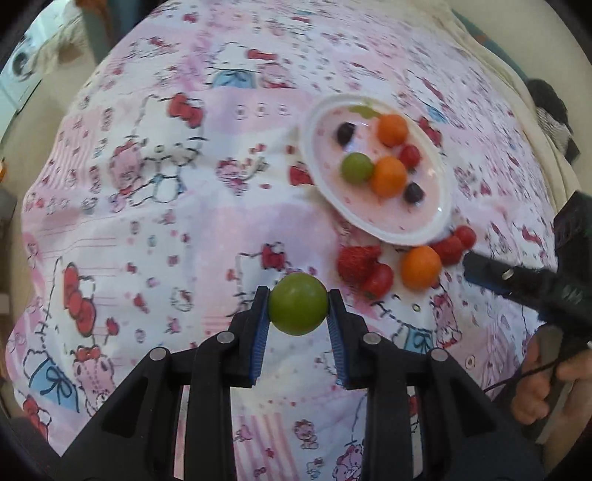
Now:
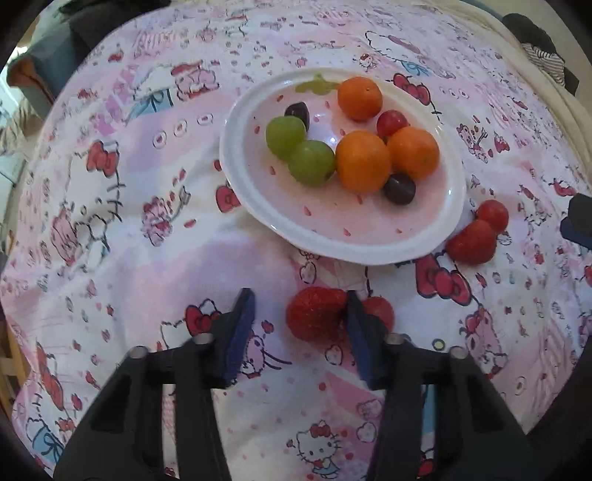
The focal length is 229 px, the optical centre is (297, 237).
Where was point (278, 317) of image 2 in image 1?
[324, 264]
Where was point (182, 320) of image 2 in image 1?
[259, 253]
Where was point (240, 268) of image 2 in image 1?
[303, 225]
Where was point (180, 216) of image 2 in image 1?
[254, 178]
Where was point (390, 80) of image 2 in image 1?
[416, 120]
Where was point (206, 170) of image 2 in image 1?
[281, 150]
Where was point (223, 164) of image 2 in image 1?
[303, 151]
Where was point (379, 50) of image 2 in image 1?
[413, 91]
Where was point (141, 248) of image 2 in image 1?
[221, 194]
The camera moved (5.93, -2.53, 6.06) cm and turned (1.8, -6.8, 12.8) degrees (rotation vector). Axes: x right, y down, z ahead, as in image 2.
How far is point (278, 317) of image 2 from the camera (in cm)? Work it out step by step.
Same point in image 1: (324, 264)
Lens distortion: small
Corrected for the turn = (324, 264) rotated by (-1.8, 6.8, -12.8) degrees = (358, 262)
Disparity in x = 358 − 278 = 80 px
Pixels from centre = 358 − 297 = 61 px
Depth = (focal length × move right − pixels from centre × move ahead) ÷ disparity = (229 × 5.93 − 61 × 6.06) ÷ 80 = (1357.97 − 369.66) ÷ 80 = 988.31 ÷ 80 = 12.4 cm
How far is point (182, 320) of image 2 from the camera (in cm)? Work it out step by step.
Same point in image 1: (259, 253)
Lens distortion: too large to triangulate
Depth ≈ 11.2 cm
